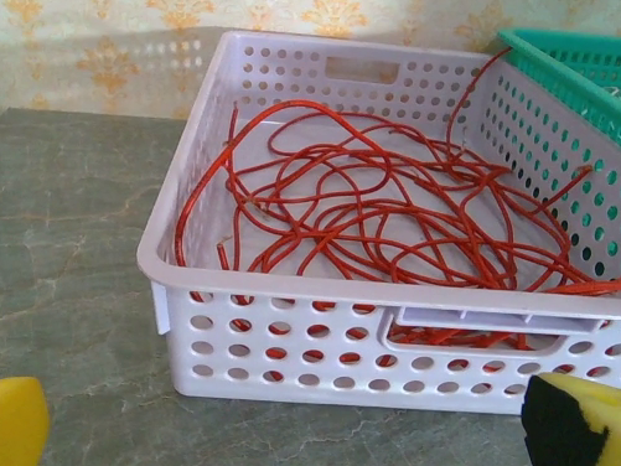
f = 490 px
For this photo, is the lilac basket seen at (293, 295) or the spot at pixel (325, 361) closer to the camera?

the lilac basket seen at (293, 295)

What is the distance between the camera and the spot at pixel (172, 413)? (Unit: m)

0.208 meters

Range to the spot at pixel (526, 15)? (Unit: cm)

45.7 centimeters

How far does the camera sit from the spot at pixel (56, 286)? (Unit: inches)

10.1 inches

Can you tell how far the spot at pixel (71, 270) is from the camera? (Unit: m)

0.270 meters

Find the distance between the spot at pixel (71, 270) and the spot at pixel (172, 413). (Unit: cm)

11.4 centimeters

